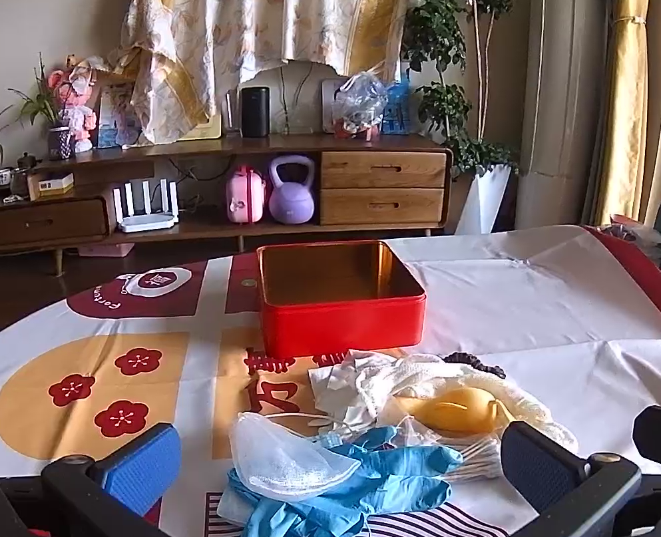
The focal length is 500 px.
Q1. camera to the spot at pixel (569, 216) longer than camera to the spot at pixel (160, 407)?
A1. Yes

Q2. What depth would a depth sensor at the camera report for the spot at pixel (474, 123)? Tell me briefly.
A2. That's 6.6 feet.

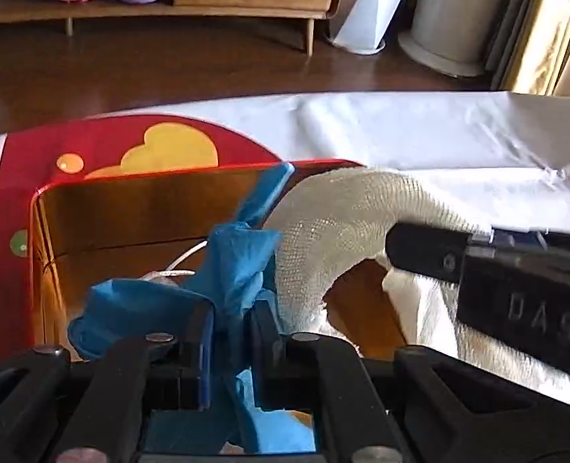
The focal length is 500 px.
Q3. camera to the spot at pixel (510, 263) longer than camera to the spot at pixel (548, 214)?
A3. No

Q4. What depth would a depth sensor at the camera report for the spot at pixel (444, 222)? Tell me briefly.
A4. That's 0.6 feet.

